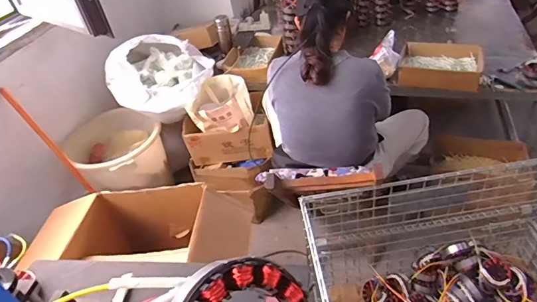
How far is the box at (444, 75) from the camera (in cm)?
163.9
